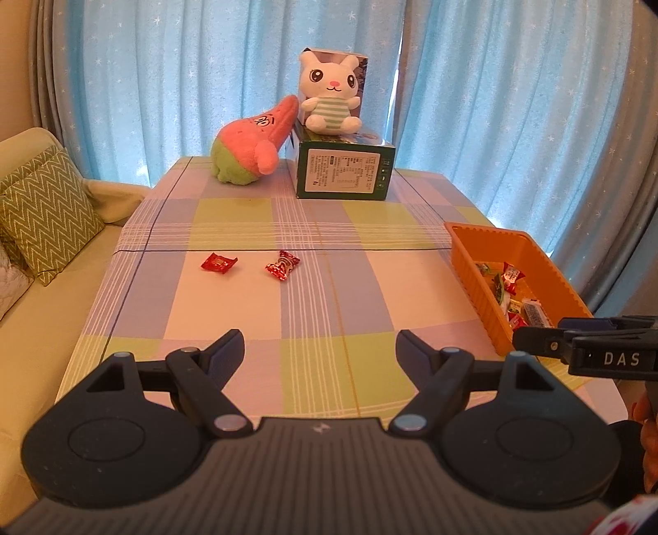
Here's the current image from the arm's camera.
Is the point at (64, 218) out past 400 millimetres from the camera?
yes

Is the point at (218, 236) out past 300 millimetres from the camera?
yes

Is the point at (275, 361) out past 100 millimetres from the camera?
yes

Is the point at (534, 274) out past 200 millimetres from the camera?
yes

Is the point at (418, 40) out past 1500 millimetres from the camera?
no

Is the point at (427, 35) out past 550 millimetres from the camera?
yes

